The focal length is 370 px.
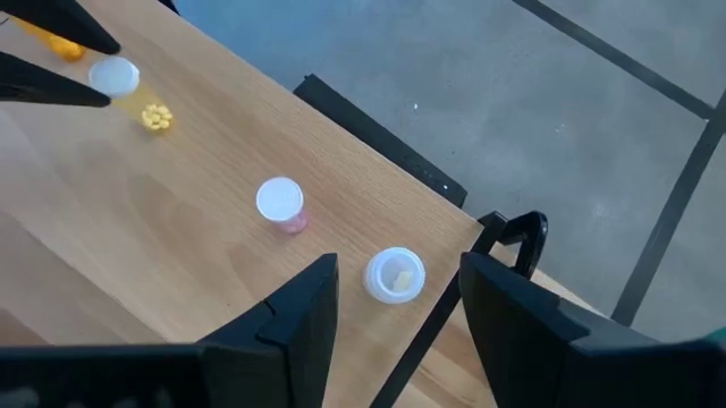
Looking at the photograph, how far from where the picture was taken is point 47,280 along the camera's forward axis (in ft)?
1.256

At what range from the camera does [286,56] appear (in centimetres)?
140.1

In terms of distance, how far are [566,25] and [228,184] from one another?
1732mm

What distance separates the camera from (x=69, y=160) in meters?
0.268

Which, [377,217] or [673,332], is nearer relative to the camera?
[377,217]

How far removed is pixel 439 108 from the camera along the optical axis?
1394 mm

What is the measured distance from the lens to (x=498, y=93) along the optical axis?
1428mm

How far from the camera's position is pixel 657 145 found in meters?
1.426

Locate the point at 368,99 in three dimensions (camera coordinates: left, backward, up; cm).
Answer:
(1.1, -138.3, 39.7)

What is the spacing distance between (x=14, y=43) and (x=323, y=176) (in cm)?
27.1

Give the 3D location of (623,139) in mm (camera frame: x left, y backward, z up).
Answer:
(-983, -1419, 252)

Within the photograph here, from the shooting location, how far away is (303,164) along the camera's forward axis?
28.1 cm

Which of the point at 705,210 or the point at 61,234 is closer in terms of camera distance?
the point at 61,234

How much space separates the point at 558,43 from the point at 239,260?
1677 millimetres

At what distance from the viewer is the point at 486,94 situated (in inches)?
56.03

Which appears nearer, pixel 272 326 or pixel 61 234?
pixel 272 326

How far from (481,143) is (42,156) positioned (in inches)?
51.01
